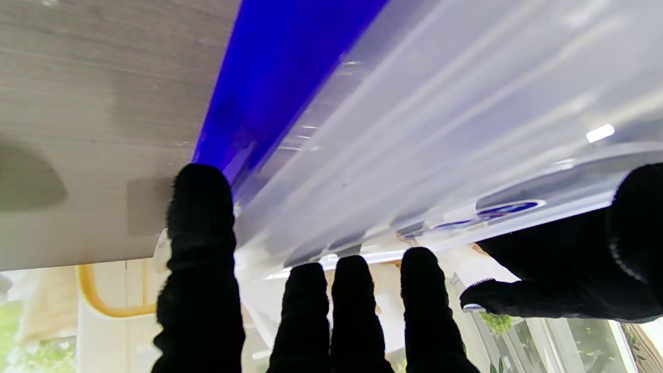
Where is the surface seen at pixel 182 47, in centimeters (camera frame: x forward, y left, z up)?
(11.5, 5.0, 4.7)

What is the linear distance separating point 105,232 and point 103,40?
254 millimetres

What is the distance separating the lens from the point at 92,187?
20.9cm

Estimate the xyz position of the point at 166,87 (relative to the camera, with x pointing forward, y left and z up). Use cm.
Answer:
(13.4, 6.4, 3.9)

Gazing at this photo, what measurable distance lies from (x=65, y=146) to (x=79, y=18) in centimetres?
8.6

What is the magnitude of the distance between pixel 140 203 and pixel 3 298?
0.091 meters

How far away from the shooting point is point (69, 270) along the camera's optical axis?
408 mm

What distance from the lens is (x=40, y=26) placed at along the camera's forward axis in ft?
0.323

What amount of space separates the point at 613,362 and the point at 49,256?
1.134 m

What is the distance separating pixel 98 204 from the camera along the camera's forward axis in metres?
0.238

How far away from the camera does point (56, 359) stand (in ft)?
1.198

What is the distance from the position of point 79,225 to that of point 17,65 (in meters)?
0.202

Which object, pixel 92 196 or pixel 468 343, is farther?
pixel 468 343

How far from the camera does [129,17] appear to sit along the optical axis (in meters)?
0.101

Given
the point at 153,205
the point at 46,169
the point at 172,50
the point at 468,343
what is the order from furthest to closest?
1. the point at 468,343
2. the point at 153,205
3. the point at 46,169
4. the point at 172,50

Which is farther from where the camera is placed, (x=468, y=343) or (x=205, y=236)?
(x=468, y=343)

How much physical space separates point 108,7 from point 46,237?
0.911 feet

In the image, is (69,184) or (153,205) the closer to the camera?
(69,184)

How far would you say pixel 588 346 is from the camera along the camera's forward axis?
81.8cm

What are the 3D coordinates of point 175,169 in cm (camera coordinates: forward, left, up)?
(20.5, 9.4, 1.0)

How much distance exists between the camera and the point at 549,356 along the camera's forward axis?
82.0 centimetres

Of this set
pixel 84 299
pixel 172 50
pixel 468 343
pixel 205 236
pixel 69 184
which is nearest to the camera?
pixel 205 236

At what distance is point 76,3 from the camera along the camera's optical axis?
94 millimetres
